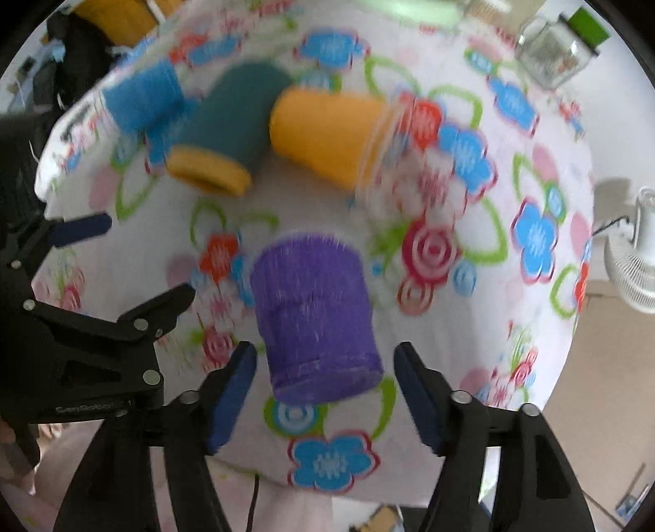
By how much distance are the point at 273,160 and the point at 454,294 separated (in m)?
0.183

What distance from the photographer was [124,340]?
0.077m

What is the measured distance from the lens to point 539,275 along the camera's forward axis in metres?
0.193

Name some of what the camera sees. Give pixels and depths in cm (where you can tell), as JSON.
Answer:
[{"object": "purple cup", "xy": [316, 321], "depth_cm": 10.6}, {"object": "glass jar", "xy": [551, 51]}]

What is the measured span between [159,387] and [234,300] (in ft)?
0.387

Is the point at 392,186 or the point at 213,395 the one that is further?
the point at 392,186

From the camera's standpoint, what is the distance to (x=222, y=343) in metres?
0.186

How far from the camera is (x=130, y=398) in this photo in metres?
0.064

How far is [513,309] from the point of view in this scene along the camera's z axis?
0.191m

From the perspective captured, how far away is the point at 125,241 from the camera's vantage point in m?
0.188

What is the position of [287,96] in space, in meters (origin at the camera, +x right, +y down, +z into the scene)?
(-0.027, -0.115, 0.143)

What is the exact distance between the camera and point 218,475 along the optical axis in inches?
6.95

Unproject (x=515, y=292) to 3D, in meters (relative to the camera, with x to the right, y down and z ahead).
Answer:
(0.177, 0.022, 0.192)

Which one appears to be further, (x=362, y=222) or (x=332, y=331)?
(x=362, y=222)

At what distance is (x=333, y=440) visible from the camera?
0.185 metres

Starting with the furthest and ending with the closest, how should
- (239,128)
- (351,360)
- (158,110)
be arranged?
(158,110)
(239,128)
(351,360)

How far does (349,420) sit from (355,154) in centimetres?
19.9

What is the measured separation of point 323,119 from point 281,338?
12.4 centimetres
